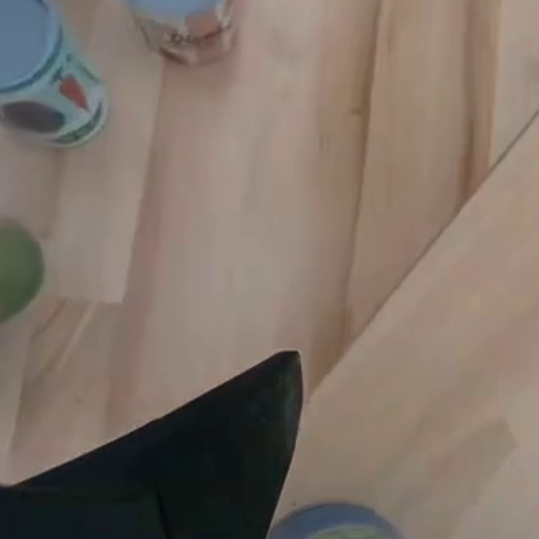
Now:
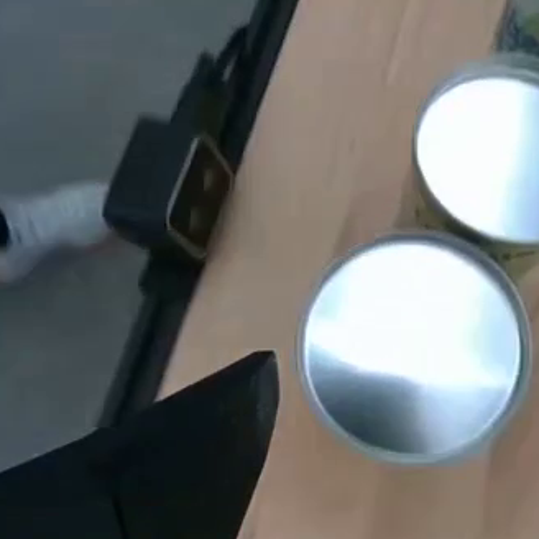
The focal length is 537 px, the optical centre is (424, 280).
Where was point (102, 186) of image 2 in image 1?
out of view
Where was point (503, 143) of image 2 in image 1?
out of view
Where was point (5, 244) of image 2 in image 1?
out of view
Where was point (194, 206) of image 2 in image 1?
out of view
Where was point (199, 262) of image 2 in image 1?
out of view
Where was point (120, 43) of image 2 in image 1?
out of view
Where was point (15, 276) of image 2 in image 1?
out of view
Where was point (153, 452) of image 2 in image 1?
on the gripper
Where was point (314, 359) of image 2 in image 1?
out of view
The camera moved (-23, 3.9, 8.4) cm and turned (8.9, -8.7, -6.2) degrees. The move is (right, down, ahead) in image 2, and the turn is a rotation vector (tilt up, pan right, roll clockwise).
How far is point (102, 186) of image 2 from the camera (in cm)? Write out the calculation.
Match in image 1: out of view, so can't triangulate
Estimated depth ≈ 100.6 cm
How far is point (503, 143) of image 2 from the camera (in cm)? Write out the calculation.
Match in image 1: out of view, so can't triangulate
Estimated depth ≈ 17.0 cm
